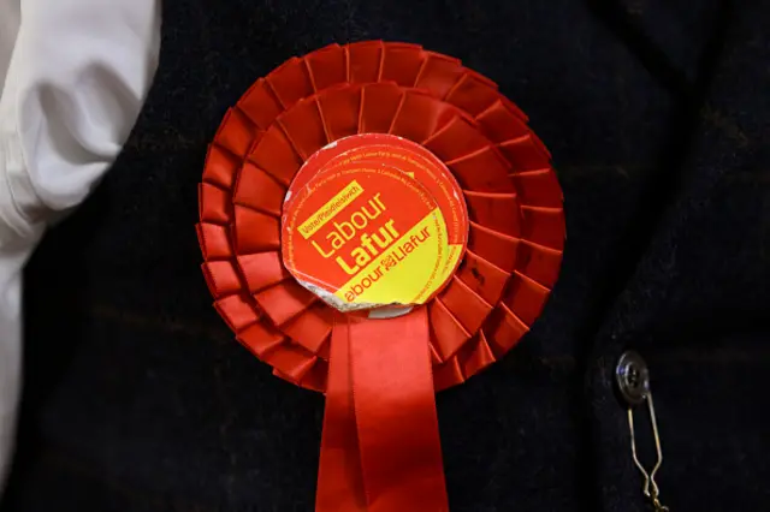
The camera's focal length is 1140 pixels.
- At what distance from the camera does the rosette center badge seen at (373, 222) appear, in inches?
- 12.7 inches
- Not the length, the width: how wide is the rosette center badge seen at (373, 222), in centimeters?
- 5.3 centimeters
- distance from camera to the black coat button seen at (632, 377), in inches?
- 13.7 inches
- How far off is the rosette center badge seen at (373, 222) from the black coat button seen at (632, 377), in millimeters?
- 96 millimeters
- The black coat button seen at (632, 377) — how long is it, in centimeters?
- 1.6 centimeters
